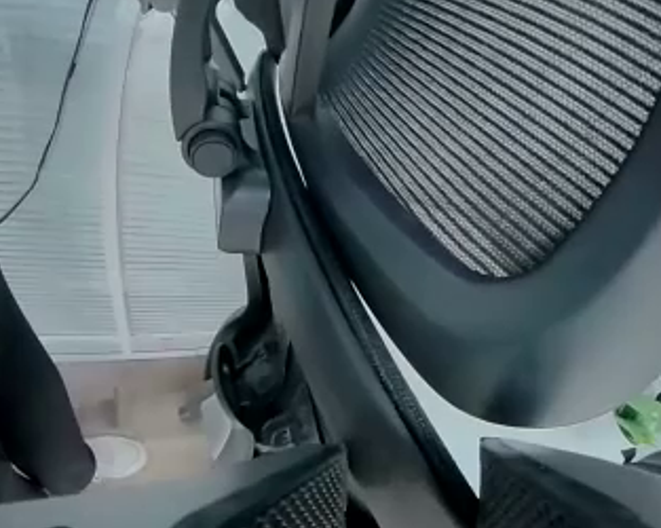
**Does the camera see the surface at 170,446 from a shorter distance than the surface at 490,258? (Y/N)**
N

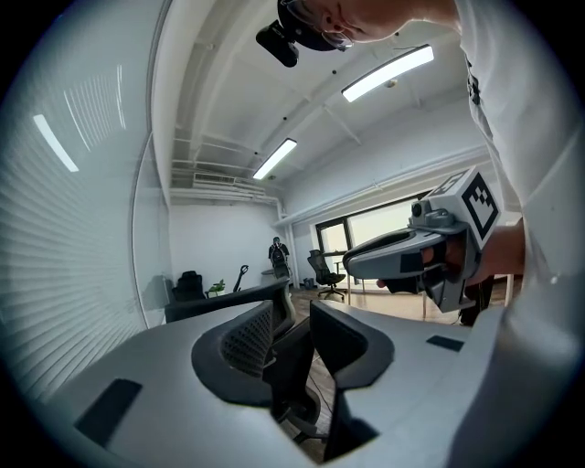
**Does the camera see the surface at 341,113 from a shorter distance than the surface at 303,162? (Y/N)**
Y

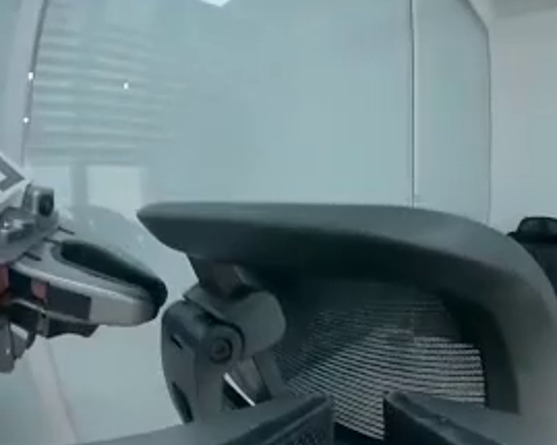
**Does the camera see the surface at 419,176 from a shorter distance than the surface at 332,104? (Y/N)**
N

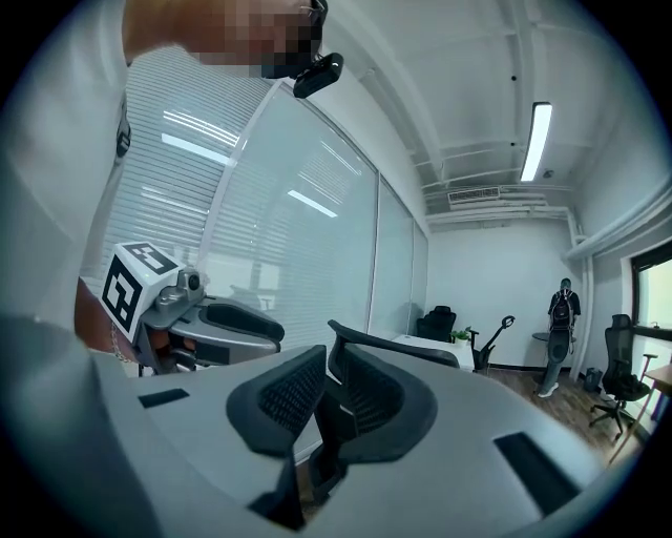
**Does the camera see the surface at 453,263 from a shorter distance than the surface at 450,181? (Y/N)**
N

